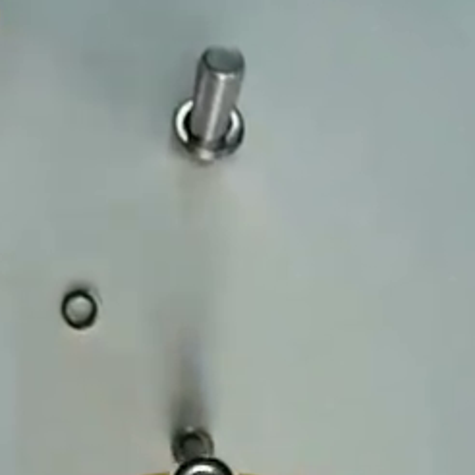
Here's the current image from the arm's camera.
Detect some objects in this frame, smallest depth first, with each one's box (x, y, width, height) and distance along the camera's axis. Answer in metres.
- silver metal cylinder: [187, 46, 58, 105], 0.143 m
- silver metal cylinder: [172, 427, 42, 38], 0.179 m

